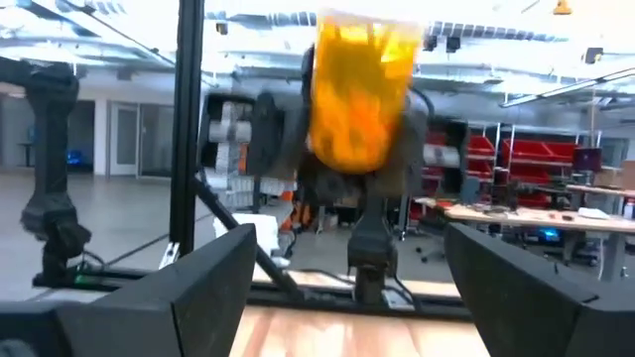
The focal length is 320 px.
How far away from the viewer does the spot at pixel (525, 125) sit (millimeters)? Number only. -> 4630
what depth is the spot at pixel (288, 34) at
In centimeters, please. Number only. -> 410.6
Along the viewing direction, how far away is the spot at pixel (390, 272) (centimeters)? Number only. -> 60.9
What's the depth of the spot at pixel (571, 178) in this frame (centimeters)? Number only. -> 364.4
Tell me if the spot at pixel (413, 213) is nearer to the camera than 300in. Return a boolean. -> true
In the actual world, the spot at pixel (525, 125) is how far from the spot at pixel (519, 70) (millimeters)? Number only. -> 780
